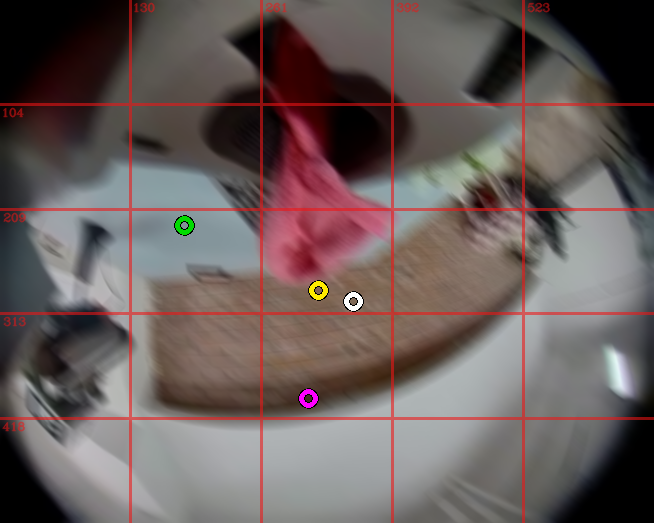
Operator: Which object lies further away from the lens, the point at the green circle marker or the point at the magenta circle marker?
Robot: The point at the magenta circle marker.
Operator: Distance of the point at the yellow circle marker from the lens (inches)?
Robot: 30 in.
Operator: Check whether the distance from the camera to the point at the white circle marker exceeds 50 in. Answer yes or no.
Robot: No.
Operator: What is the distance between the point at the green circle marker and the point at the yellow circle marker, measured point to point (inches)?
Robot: 24 in.
